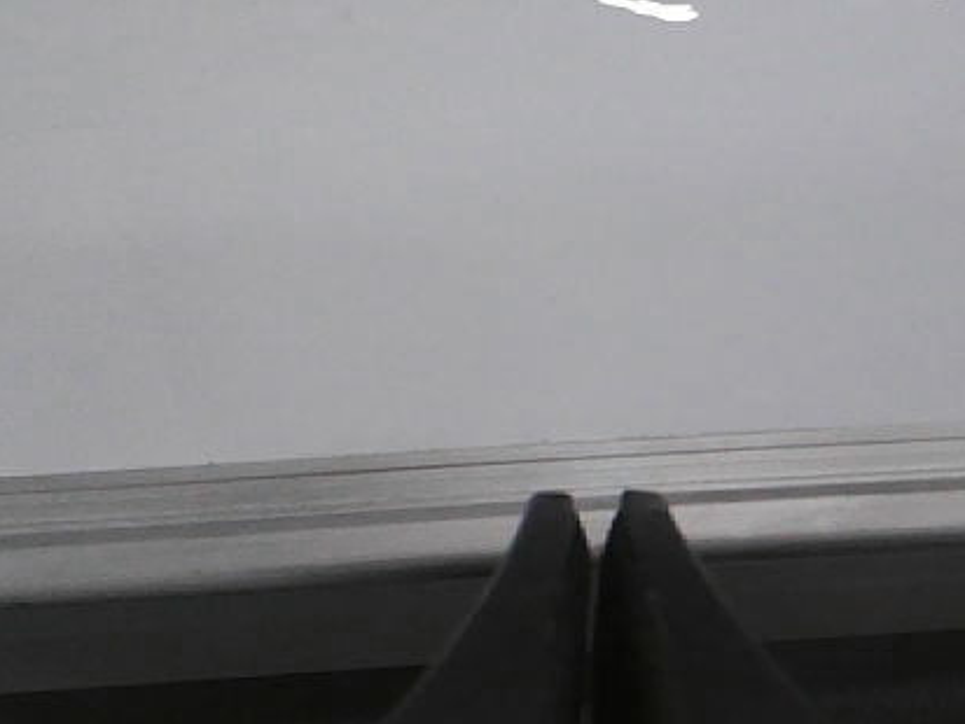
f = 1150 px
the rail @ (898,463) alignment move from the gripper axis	Right: 0.051 metres / down: 0.027 metres.
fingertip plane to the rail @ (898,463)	0.067 metres.
